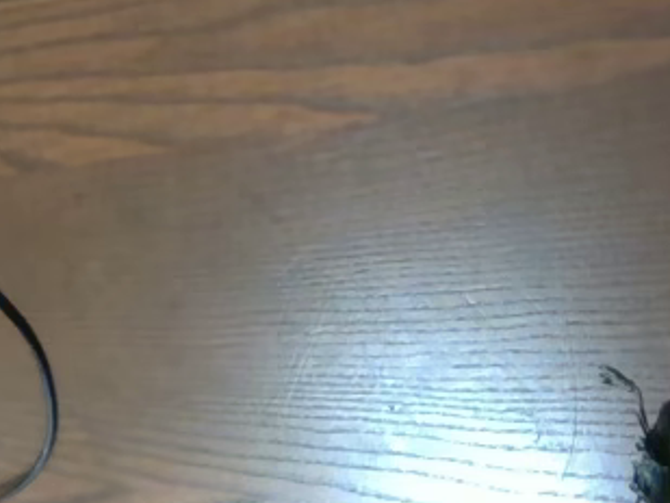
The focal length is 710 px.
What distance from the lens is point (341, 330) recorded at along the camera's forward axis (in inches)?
12.71

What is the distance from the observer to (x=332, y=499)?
1.123 ft

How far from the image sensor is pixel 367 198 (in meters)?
0.306

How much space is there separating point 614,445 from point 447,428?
0.066 m

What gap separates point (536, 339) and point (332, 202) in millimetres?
102

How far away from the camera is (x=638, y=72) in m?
0.264

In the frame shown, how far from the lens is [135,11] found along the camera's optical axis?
32.1 cm

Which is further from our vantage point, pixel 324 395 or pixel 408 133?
pixel 324 395

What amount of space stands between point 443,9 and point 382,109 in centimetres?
4.6

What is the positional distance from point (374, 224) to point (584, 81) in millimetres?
100

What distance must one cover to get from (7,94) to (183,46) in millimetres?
110

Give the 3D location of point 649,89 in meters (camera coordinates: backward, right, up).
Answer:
(-0.264, 0.113, 0.059)

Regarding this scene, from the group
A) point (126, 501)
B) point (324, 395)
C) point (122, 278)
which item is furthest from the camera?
point (126, 501)

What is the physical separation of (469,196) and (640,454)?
4.83 inches

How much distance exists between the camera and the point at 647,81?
0.264 m

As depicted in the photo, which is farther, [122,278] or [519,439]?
[122,278]

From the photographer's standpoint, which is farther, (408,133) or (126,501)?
(126,501)

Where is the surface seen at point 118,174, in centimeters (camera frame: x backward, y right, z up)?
(-34.3, -10.9, 3.9)

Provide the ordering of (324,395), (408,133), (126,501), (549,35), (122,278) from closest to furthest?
(549,35) → (408,133) → (324,395) → (122,278) → (126,501)

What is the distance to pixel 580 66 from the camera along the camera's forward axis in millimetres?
270

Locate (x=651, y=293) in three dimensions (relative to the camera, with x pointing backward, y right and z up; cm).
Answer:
(-27.9, 11.9, -1.6)

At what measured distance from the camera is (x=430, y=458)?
32.2 cm

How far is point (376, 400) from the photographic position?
12.78 inches
